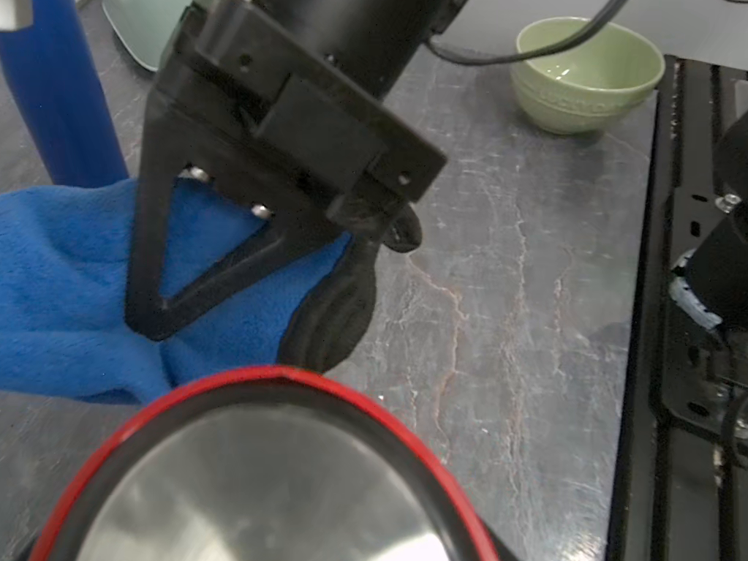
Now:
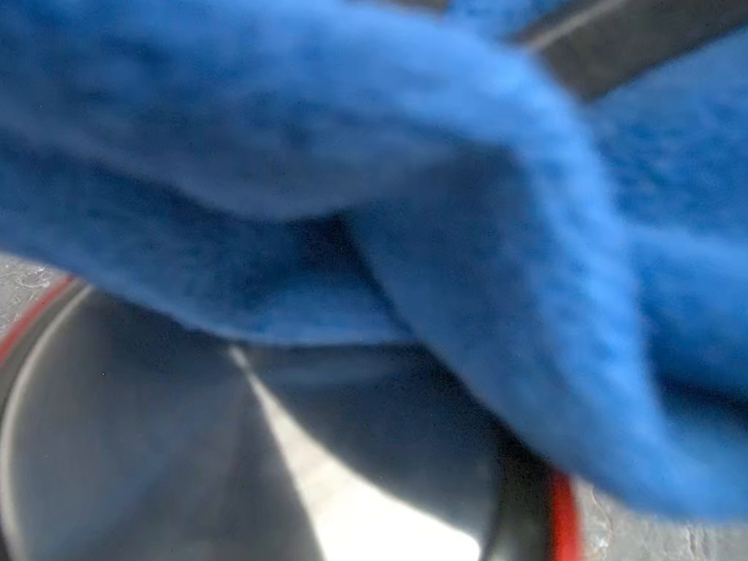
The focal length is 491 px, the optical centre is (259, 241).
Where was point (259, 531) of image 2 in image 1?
moved
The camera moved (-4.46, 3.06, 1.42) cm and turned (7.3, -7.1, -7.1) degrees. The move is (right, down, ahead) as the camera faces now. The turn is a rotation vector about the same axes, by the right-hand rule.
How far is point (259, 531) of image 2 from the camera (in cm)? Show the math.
In image 1: it moved, so can't triangulate
Estimated depth: about 6.4 cm
